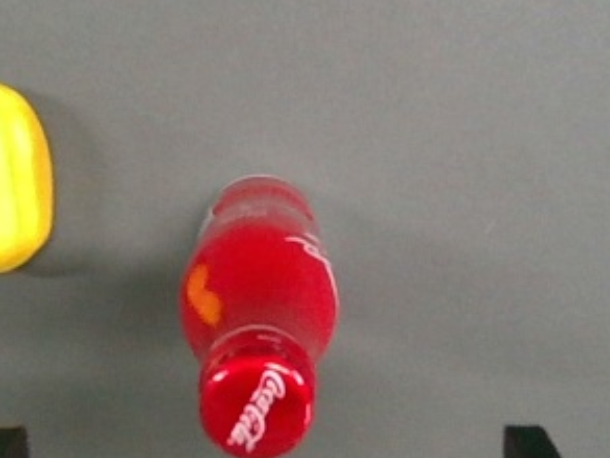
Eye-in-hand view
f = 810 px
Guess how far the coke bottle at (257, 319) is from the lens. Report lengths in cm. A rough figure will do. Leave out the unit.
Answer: 20
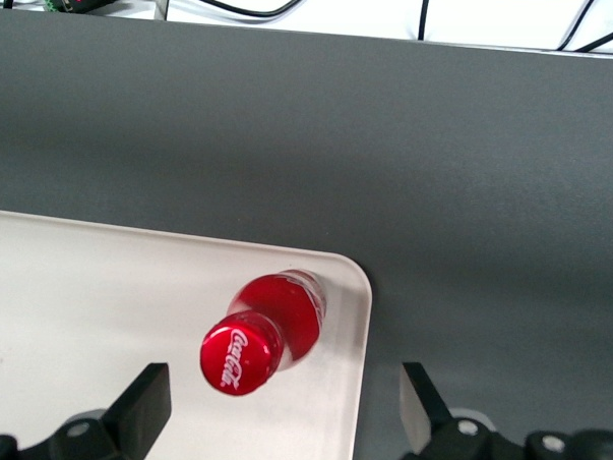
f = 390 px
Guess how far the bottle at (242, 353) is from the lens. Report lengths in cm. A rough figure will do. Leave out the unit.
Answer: 15
